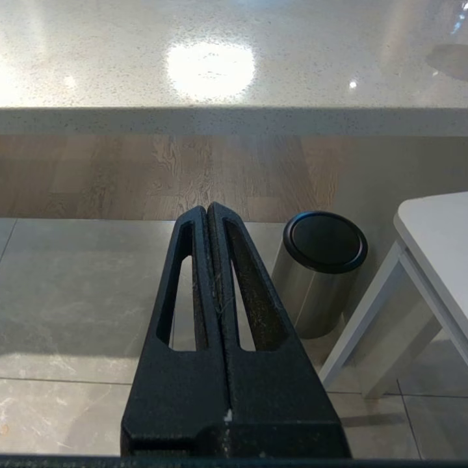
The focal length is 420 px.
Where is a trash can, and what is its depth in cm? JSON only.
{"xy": [324, 247], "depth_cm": 101.5}
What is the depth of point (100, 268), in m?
1.346
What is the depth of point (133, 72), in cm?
53.2
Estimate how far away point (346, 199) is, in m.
1.201
